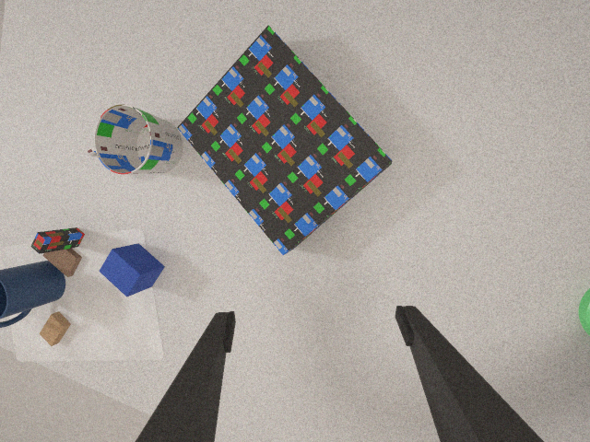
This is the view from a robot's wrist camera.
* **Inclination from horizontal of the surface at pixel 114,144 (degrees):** 87 degrees
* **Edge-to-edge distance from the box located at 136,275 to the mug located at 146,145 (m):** 0.120 m
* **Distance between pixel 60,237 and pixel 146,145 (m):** 0.209 m
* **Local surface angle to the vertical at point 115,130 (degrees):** 3 degrees
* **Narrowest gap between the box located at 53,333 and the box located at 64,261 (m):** 0.080 m
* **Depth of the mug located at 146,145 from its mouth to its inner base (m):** 0.080 m
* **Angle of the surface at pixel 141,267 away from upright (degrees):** 1 degree
